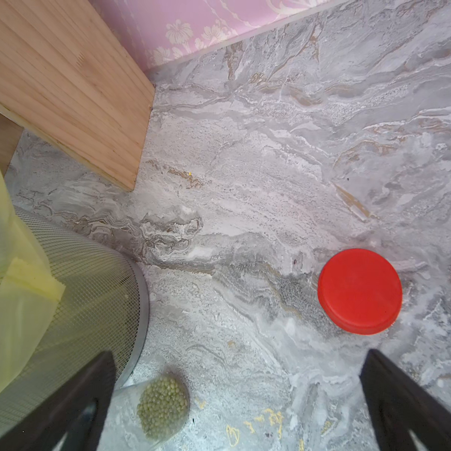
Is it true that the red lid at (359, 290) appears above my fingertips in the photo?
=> yes
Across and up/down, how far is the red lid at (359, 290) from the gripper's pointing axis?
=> right by 4.2 in and down by 2.4 in
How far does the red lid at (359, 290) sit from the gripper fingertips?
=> approximately 6.5 in
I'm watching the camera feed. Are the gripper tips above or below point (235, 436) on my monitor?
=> above
